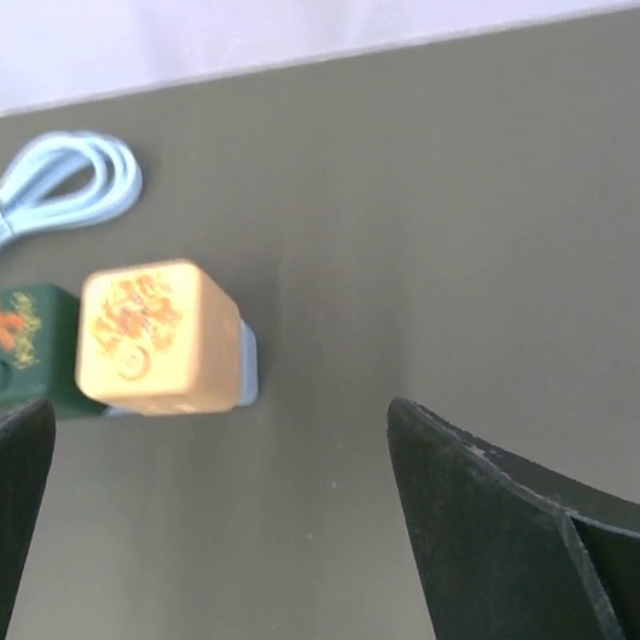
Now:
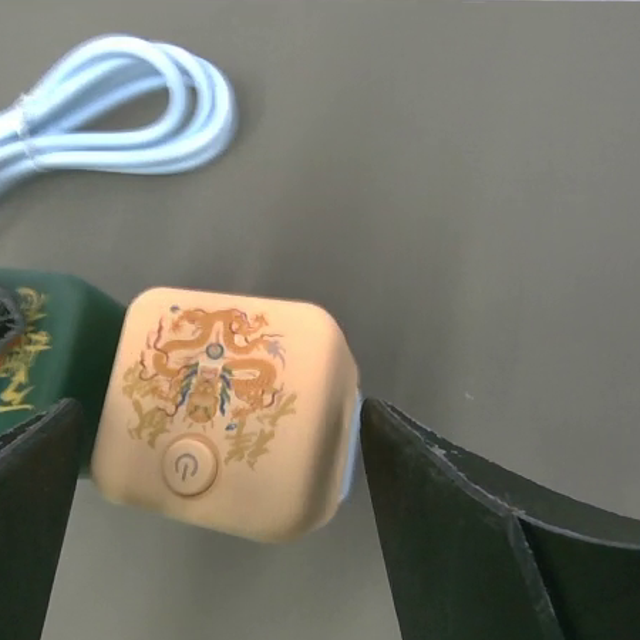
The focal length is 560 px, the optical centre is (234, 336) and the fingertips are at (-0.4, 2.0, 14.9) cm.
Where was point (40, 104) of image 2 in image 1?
[7, 191]
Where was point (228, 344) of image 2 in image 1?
[144, 295]
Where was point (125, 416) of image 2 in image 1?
[95, 347]
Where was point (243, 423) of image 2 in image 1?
[159, 332]
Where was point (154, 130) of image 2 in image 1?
[87, 194]
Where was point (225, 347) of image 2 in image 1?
[143, 297]
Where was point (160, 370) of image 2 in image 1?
[110, 318]
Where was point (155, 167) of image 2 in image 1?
[93, 219]
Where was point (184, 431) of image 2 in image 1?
[128, 346]
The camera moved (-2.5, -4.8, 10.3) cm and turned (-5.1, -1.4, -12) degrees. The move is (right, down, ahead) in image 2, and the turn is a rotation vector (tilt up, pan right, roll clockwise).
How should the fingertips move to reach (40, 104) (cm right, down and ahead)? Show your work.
Match in image 1: (7, 191)
Lens distortion: small
With the camera's turn undone = (7, 191) rotated by (5.1, 1.4, 12) degrees = (57, 94)
Disparity in x = 57 − 40 = 17 px
Pixels from centre = 57 − 234 = -177 px
Depth = (focal length × move right − pixels from centre × move ahead) / disparity = (560 × (-2.5) − (-177) × 10.3) / 17 = (-1400 − (-1823.1)) / 17 = 423.1 / 17 = 24.9 cm
Right of the camera ≈ -8.8 cm
Down from the camera ≈ -10.4 cm
From the fingertips = (right, down, depth) − fingertips = (-8.8, -10.4, 24.9) − (-0.4, 2.0, 14.9) = (-8.4, -12.4, 10.0) cm
Is that point where the fingertips would close? no
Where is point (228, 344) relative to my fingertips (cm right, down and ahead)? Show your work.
Match in image 1: (144, 295)
Lens distortion: small
With the camera's turn undone = (144, 295) rotated by (5.1, 1.4, 12) degrees = (173, 228)
Disparity in y = 228 − 344 = -116 px
Pixels from centre = 228 − 336 = -108 px
Depth = (focal length × move down − pixels from centre × move ahead) / disparity = (560 × (-4.8) − (-108) × 10.3) / (-116) = (-2688 − (-1112.4)) / (-116) = -1575.6 / (-116) = 13.6 cm
Right of the camera = (x − centre x) × depth / focal length = (228 − 234) × 13.6 / 560 = -0.1 cm
Down from the camera = (y − centre y) × depth / focal length = (344 − 336) × 13.6 / 560 = 0.2 cm
From the fingertips = (right, down, depth) − fingertips = (-0.1, 0.2, 13.6) − (-0.4, 2.0, 14.9) = (0.3, -1.8, -1.3) cm
Is that point where the fingertips would close? no
